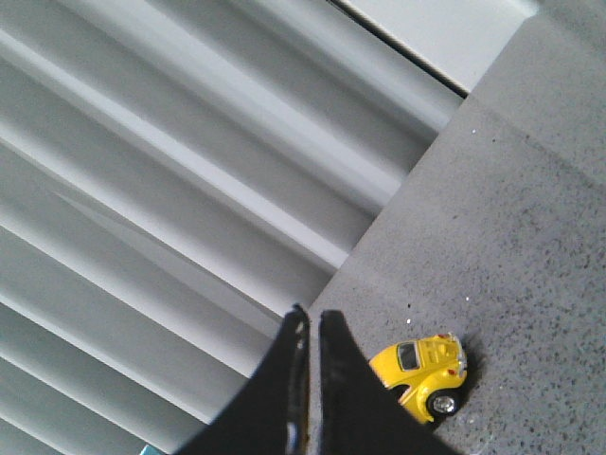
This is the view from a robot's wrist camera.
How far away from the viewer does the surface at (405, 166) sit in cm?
68.1 centimeters.
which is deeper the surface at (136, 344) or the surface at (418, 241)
I'd go with the surface at (136, 344).
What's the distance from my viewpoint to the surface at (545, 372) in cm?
21.9 centimeters from the camera.
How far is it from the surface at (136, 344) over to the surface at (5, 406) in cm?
They're about 25.8 centimeters apart.
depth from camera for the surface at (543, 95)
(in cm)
Roughly 41.5 centimeters from the viewpoint.
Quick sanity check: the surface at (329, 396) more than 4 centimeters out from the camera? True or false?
true
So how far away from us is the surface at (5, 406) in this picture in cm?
Approximately 78.2 centimeters.
